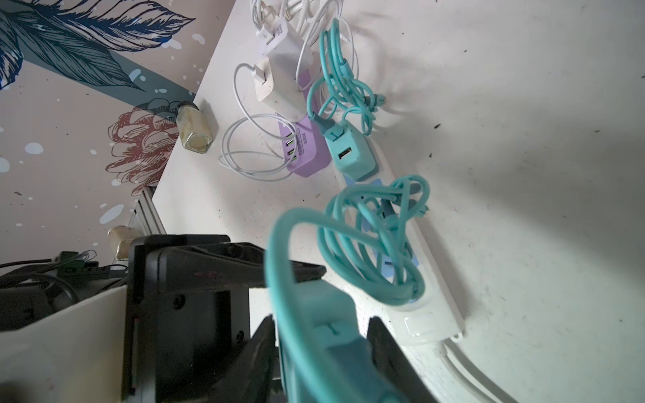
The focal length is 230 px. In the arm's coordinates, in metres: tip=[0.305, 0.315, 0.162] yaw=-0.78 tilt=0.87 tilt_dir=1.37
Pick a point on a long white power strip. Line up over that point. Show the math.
Long white power strip: at (430, 324)
Going straight down, the gripper lands at: (405, 288)
Offset right in the image ≈ 0.025 m
Offset up in the image ≈ -0.021 m
Image right, in the arm's axes = (cos(yaw), sin(yaw)) = (cos(-0.78), sin(-0.78)) = (0.711, -0.703)
Image up, in the arm's axes = (-sin(yaw), cos(yaw)) = (0.703, 0.711)
Move = offset right × image right + offset up × image up = 0.025 × (0.711, -0.703) + (-0.021) × (0.703, 0.711) = (0.003, -0.033) m
Target = tip + move = (0.305, 0.315) + (0.003, -0.033) = (0.308, 0.282) m
Distance to move = √(0.003² + (-0.033)²) = 0.033 m
Lined up before moving (within 0.02 m)? 0.033 ≥ 0.02, so no
